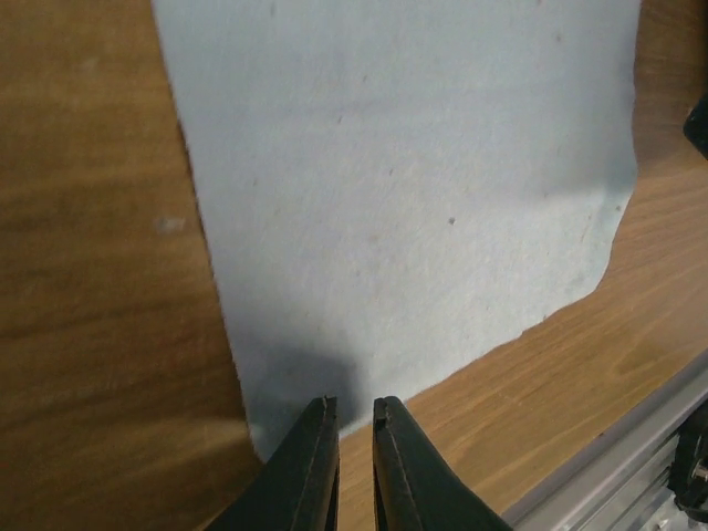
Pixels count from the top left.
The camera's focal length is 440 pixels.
**Question:** Say the depth of the surface at (506, 230).
**Answer:** 120 mm

**Question:** depth check: the surface at (676, 270) vs the surface at (121, 373), which is farther
**Answer:** the surface at (676, 270)

**Question:** What depth does the camera see the surface at (52, 396) at?
**Answer:** 65 mm

**Question:** is the surface at (330, 386) further away than 200 mm from cam
**Answer:** no

**Question:** Am I right that the surface at (360, 424) is closer to the camera than the surface at (156, 325), or not?
**Answer:** no

